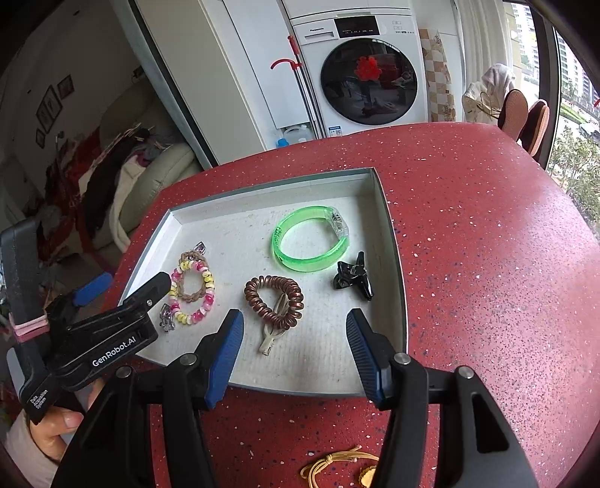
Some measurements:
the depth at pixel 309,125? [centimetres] I'd estimate 114.4 cm.
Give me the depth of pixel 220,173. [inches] Maybe 16.0 in.
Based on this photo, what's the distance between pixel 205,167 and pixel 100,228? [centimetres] Somewhere around 64.4 cm.
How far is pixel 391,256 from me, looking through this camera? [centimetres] 17.0 cm or so.
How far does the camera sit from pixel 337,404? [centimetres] Somewhere near 13.6 cm.
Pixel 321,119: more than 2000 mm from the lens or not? No
